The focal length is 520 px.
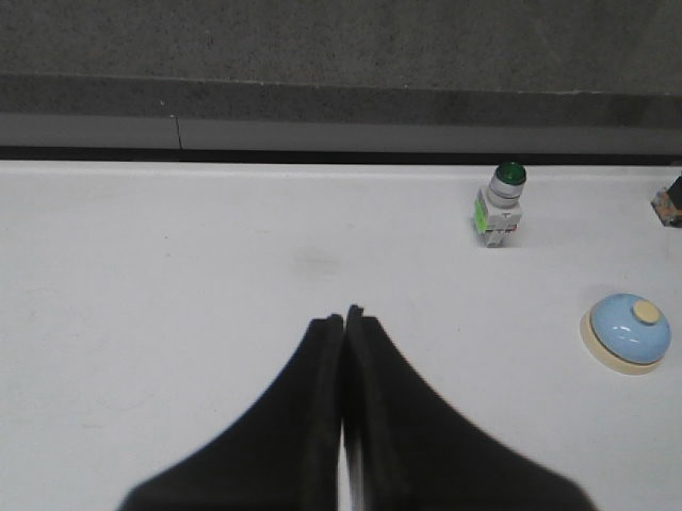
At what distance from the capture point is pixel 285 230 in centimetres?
47.8

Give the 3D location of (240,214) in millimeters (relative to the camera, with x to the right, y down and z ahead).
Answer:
(-94, -16, 485)

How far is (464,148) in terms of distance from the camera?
1.834 ft

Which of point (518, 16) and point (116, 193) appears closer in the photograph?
point (116, 193)

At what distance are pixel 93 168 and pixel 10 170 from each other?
2.85 inches

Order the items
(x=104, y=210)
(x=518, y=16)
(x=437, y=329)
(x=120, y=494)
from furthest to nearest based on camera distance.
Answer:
(x=518, y=16), (x=104, y=210), (x=437, y=329), (x=120, y=494)

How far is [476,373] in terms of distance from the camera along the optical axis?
15.87 inches

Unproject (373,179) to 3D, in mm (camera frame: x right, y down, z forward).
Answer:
(32, -54, 536)

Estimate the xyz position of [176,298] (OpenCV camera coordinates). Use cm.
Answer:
(-13.2, 5.3, 41.9)

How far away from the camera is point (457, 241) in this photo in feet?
1.612

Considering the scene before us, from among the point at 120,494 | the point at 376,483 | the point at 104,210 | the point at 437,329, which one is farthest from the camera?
the point at 104,210

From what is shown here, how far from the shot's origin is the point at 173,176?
1.666 feet

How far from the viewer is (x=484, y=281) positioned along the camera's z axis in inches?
18.22

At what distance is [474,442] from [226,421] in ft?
1.057

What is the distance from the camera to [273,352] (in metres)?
0.396

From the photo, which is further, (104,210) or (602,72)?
(602,72)

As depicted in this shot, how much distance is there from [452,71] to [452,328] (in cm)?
24.2

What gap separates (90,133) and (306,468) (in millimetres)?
509

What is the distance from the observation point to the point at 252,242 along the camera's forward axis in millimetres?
465

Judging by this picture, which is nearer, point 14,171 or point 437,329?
point 437,329

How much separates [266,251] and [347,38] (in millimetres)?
230

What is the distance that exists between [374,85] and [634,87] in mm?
255

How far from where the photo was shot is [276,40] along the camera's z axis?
50.6cm
